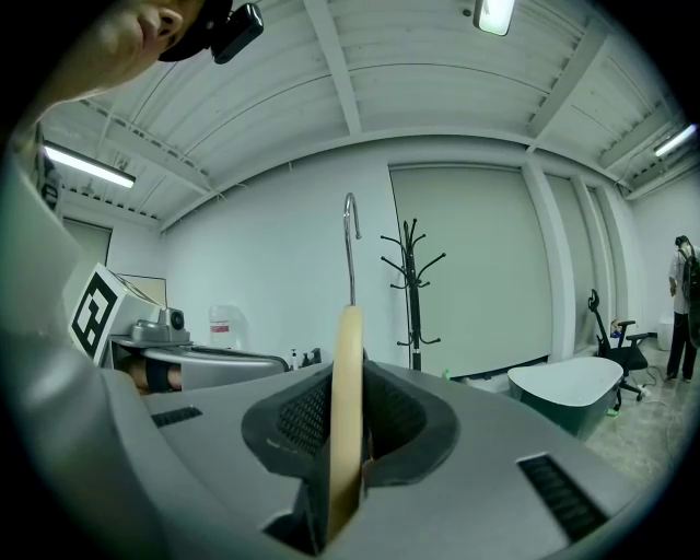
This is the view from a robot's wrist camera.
How far into the scene is point column 229, row 327, counting from the camera? Looking through the camera, point column 229, row 327 is about 1.3 m away.
Depth check: which is nearer the camera, point column 370, row 248 or the coat rack? For point column 370, row 248 versus the coat rack, closer to the camera is the coat rack.
